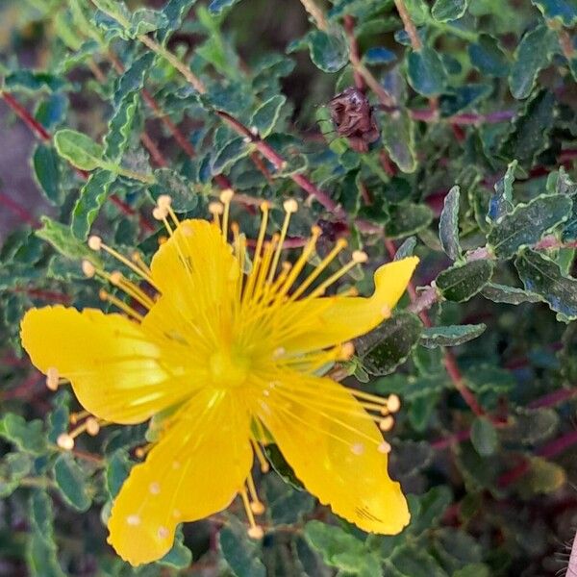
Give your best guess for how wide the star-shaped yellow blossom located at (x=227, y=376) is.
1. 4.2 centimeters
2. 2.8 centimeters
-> 1
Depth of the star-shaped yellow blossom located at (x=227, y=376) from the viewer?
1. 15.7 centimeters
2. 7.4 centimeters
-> 1
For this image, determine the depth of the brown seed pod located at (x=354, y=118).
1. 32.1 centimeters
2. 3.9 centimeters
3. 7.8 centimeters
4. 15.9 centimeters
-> 4
